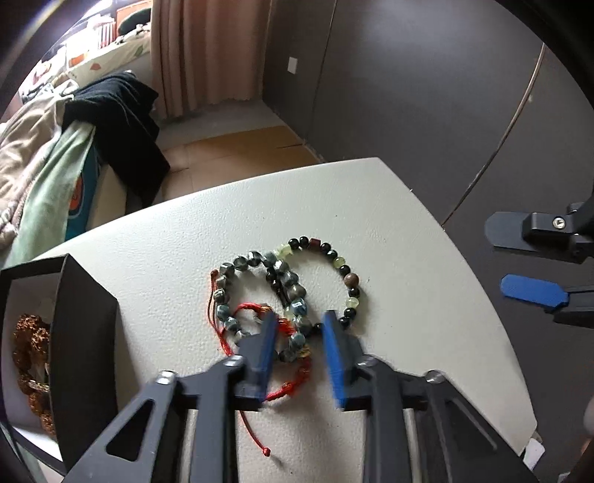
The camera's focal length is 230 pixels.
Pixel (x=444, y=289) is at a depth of 0.154 m.
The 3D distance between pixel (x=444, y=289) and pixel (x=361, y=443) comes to 0.128 m.
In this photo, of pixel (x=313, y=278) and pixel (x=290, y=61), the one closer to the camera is pixel (x=313, y=278).
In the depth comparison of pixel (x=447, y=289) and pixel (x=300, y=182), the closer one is pixel (x=447, y=289).
